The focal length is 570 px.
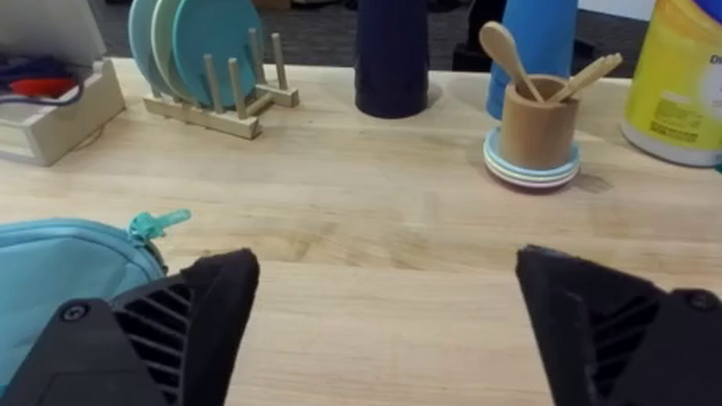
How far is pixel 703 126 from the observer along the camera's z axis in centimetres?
46.3

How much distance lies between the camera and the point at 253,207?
458 millimetres

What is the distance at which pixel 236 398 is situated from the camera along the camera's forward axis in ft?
1.061

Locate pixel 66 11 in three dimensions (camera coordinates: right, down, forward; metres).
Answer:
(-0.258, -0.168, 0.520)

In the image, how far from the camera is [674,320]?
130mm

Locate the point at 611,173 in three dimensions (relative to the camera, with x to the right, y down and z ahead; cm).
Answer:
(21.5, -2.6, 48.6)

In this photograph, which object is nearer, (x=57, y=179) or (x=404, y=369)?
(x=404, y=369)

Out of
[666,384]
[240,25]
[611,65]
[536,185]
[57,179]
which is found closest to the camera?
[666,384]

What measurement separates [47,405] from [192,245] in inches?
12.35

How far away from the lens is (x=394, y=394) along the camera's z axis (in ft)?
1.057

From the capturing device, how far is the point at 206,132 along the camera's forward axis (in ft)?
1.804

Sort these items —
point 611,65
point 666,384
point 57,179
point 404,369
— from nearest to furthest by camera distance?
point 666,384
point 404,369
point 611,65
point 57,179

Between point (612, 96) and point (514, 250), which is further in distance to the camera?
point (612, 96)

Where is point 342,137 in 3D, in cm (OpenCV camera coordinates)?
(-1.6, -6.1, 53.8)

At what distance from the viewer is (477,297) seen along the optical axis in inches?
14.91

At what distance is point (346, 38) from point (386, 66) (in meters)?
2.457

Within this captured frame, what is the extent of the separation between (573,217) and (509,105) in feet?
0.329

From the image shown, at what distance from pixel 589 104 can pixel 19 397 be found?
570mm

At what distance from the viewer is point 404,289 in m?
0.385

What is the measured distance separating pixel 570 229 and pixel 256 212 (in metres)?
0.242

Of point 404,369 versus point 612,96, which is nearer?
point 404,369

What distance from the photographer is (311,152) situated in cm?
51.7

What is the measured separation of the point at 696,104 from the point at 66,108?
1.742 feet
